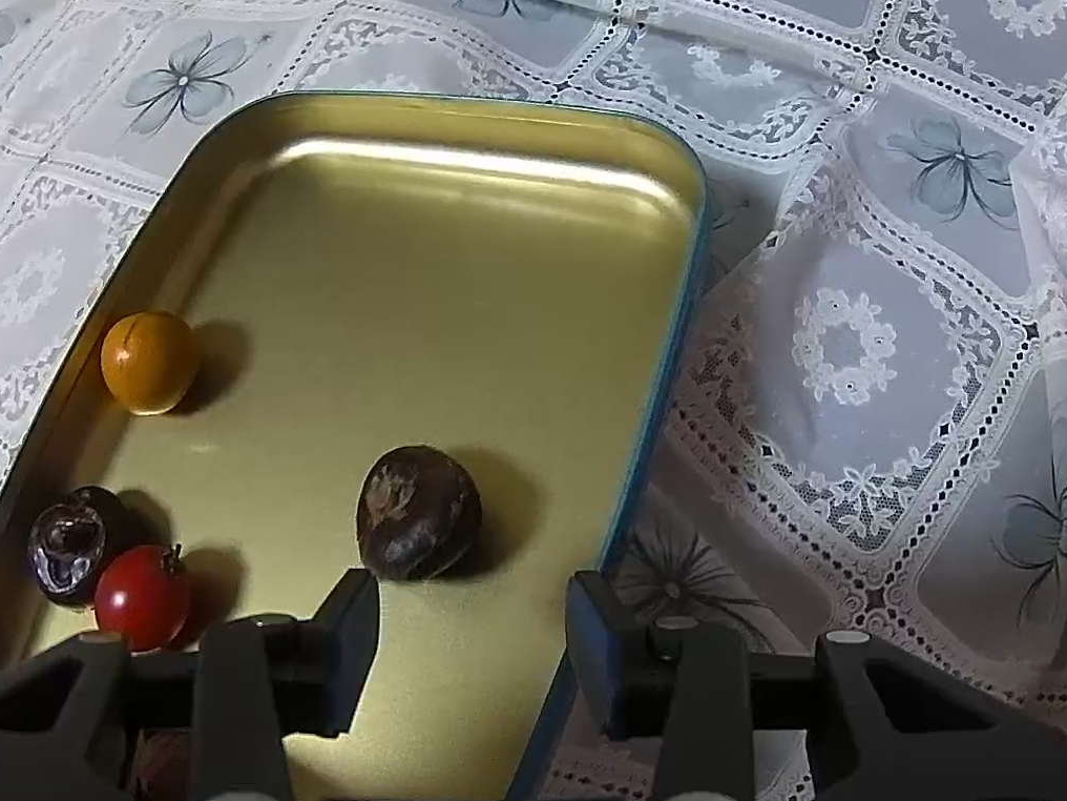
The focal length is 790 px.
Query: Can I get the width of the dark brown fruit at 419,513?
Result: 0.037 meters
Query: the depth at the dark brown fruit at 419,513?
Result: 0.209 meters
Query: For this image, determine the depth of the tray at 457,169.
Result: 0.296 meters
